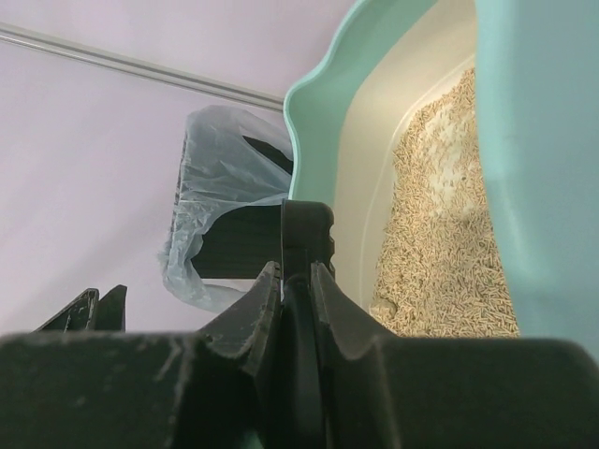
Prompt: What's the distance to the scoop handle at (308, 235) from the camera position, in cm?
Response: about 17.6 centimeters

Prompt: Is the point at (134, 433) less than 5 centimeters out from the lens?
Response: yes

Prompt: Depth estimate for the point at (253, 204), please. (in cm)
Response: about 41.7 centimeters

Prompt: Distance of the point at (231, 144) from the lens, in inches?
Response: about 16.7 inches

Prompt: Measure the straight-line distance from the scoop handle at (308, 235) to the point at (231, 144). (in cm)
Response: about 28.1 centimeters

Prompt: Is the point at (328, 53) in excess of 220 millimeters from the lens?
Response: yes

